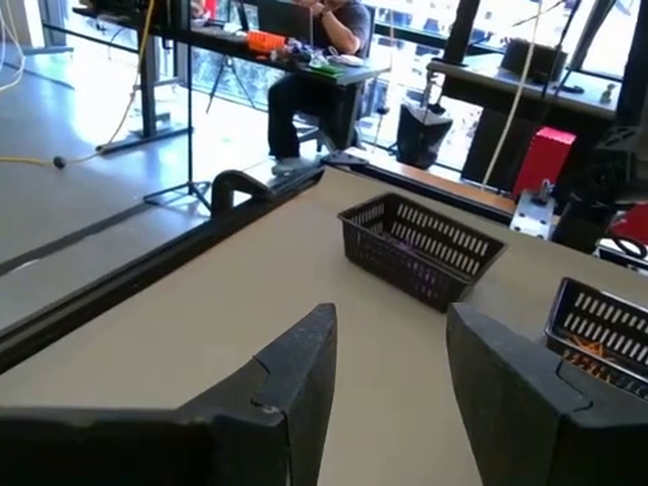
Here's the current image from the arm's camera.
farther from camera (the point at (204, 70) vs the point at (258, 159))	the point at (204, 70)
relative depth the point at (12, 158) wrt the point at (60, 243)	0.55 m
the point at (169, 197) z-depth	2.26 m
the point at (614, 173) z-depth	0.50 m
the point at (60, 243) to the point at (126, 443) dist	2.05 m
